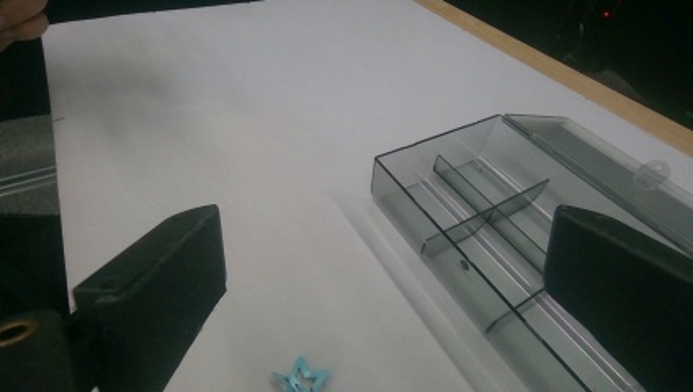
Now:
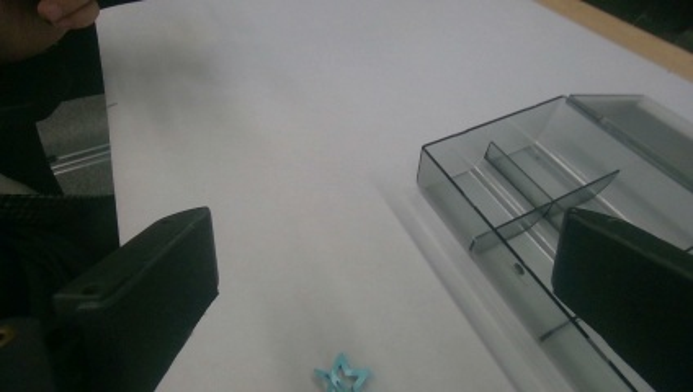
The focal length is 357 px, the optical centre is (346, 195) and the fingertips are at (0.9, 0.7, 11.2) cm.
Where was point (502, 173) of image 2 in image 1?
[450, 184]
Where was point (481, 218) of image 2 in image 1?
[431, 222]
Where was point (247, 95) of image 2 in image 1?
[204, 110]
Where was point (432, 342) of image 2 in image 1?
[388, 340]
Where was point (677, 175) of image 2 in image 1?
[594, 182]
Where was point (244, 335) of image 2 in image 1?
[201, 344]
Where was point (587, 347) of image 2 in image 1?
[528, 333]
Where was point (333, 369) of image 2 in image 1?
[292, 372]
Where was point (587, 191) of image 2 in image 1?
[523, 198]
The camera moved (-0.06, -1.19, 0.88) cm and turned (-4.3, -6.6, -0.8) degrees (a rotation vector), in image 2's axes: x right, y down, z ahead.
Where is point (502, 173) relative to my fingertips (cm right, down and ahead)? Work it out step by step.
Match in image 1: (450, 184)
Lens distortion: small
With the camera's turn undone = (450, 184) rotated by (4.3, 6.6, 0.8) degrees = (497, 158)
Shift in y = 158 - 173 = -15 px
Pixels from centre = 158 - 195 = -37 px
Depth = (focal length × move down - pixels from centre × move ahead) / shift = (357 × (-1.19) - (-37) × 0.88) / (-15) = (-424.83 - (-32.56)) / (-15) = -392.27 / (-15) = 26.2 cm
Right of the camera = (x - centre x) × depth / focal length = (502 - 346) × 26.2 / 357 = 11.4 cm
Down from the camera = (y - centre y) × depth / focal length = (173 - 195) × 26.2 / 357 = -1.6 cm
From the fingertips = (right, down, depth) - fingertips = (11.4, -1.6, 26.2) - (0.9, 0.7, 11.2) = (10.5, -2.3, 15.0) cm
Is that point where the fingertips would close? no
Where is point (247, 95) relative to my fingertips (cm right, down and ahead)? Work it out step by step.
Match in image 1: (204, 110)
Lens distortion: small, but the point shifts too little to triangulate reliably
Estimated depth ≈ 32.7 cm
Right of the camera = (x - centre x) × depth / focal length = (247 - 346) × 32.7 / 357 = -9.1 cm
Down from the camera = (y - centre y) × depth / focal length = (95 - 195) × 32.7 / 357 = -9.2 cm
From the fingertips = (right, down, depth) - fingertips = (-9.1, -9.2, 32.7) - (0.9, 0.7, 11.2) = (-10.0, -9.9, 21.5) cm
Is that point where the fingertips would close? no
